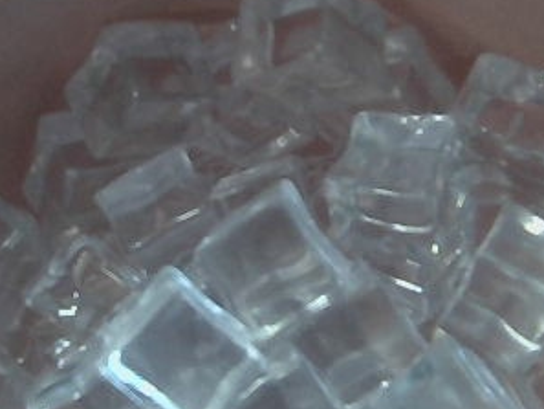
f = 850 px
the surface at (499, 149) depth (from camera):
18 centimeters
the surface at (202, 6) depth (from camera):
17 centimeters
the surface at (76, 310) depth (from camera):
18 centimeters
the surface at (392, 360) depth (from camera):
17 centimeters
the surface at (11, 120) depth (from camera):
17 centimeters
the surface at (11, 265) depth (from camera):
18 centimeters
